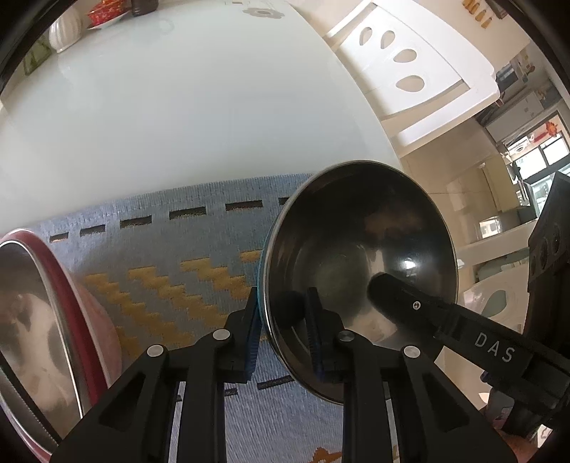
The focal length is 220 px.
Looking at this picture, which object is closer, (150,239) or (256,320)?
(256,320)

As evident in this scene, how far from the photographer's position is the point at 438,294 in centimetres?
12.3

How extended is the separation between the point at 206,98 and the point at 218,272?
160 millimetres

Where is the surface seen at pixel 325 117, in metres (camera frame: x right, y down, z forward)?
(0.045, -0.125, 0.198)

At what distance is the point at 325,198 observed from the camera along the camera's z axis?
12.5cm

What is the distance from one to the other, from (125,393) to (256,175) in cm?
15.5

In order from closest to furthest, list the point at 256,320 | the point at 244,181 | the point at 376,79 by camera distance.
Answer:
the point at 256,320, the point at 244,181, the point at 376,79

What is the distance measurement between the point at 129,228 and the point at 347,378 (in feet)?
0.50

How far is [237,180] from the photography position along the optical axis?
0.500ft

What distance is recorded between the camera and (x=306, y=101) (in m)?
0.20

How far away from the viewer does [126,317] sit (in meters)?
0.11

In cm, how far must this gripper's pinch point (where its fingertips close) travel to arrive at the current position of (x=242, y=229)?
5.1

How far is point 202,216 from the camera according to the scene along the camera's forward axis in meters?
0.14

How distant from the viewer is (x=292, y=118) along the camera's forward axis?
0.609 feet

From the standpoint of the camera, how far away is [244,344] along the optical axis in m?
0.07

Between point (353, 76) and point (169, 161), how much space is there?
370mm

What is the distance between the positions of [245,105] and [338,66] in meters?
0.18

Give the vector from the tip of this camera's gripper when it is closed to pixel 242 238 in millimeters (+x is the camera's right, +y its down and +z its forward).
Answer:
(-26, -35, 13)

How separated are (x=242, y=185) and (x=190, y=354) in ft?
0.39

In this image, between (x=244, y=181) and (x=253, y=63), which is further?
(x=253, y=63)

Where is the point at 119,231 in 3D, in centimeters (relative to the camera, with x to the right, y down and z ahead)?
(-11.4, -0.6, 12.3)

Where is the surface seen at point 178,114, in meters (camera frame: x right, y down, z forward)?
(-0.092, -0.112, 0.157)

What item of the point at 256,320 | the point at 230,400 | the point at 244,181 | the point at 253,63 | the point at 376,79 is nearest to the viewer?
the point at 256,320

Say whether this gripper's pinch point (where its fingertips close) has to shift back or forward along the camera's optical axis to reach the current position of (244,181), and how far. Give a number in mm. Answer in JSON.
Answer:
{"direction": "forward", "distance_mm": 23}

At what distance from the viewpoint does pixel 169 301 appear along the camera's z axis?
12.2cm

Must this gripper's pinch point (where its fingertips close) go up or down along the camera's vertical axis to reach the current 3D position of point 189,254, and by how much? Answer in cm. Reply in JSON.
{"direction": "up", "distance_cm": 2.5}

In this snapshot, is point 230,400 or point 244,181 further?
point 244,181
